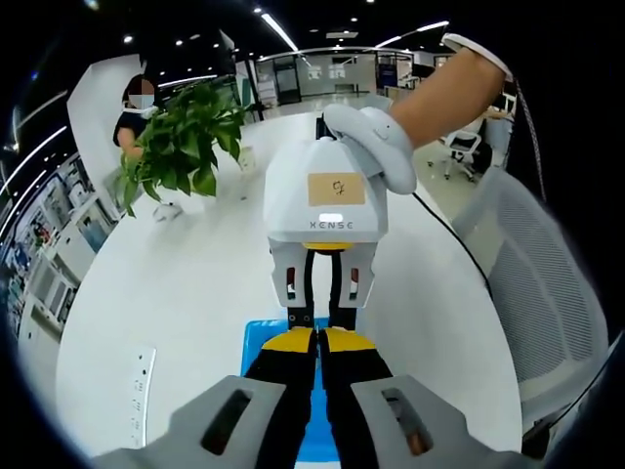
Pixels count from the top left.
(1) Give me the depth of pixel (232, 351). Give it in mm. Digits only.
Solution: 247
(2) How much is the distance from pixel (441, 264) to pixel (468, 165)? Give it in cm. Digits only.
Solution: 225.6
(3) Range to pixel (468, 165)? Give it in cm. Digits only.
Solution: 177.1
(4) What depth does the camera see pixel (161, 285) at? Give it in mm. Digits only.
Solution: 344
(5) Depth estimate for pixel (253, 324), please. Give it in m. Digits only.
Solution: 0.223
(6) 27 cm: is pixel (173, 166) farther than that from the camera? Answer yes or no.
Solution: yes
